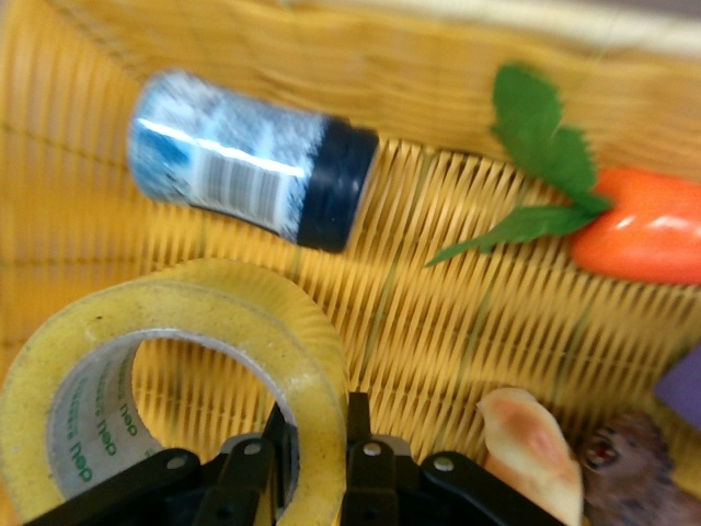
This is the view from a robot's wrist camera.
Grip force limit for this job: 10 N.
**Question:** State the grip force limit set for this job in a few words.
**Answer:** 10 N

**Question:** Please verify whether the lens is less than 10in from the tape seen at [219, 328].
**Answer:** Yes.

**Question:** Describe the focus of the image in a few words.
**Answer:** Soft and somewhat blurry

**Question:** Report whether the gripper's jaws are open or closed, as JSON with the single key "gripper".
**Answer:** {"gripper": "open"}

**Question:** Who's farther from the camera here, the jar seen at [253, 166] or the small brown toy seen at [624, 466]?
**Answer:** The small brown toy.

**Question:** distance camera the carrot seen at [641, 236]
Answer in inches. Round it.
**Answer:** 6in.

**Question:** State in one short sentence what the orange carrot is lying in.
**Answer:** The carrot is lying in a yellow woven basket.

